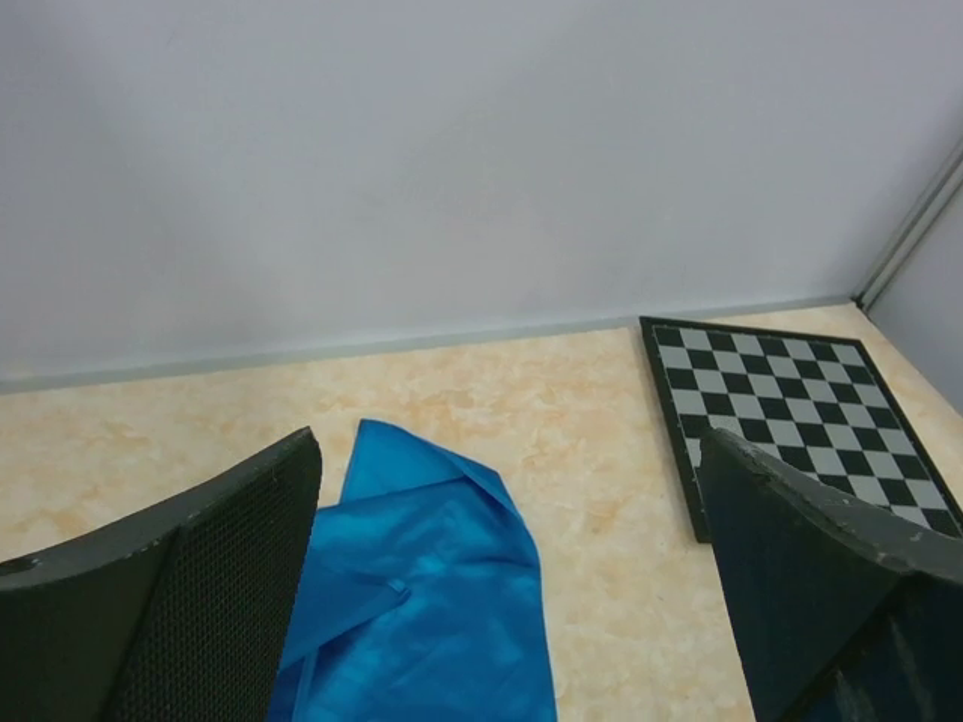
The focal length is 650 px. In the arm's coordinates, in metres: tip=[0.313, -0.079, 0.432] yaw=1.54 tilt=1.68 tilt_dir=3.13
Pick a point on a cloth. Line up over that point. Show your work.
Cloth: pixel (417, 643)
Going straight down, the gripper lands: below the picture
Offset right in the picture: about -0.011 m
Offset up in the picture: about 0.126 m
Picture right, in the arm's axes = (cos(yaw), sin(yaw)) = (cos(1.54), sin(1.54)) = (0.031, 1.000)
Picture up, in the arm's axes = (-sin(yaw), cos(yaw)) = (-1.000, 0.031)
Move = offset right * picture right + offset up * picture up = -0.011 * (0.031, 1.000) + 0.126 * (-1.000, 0.031) = (-0.126, -0.007) m
Target = tip + move = (0.313, -0.079) + (-0.126, -0.007) = (0.187, -0.086) m
Length of the move = sqrt((-0.126)^2 + (-0.007)^2) = 0.126 m
Lined up before the move (within 0.02 m)? 0.126 >= 0.02, so no
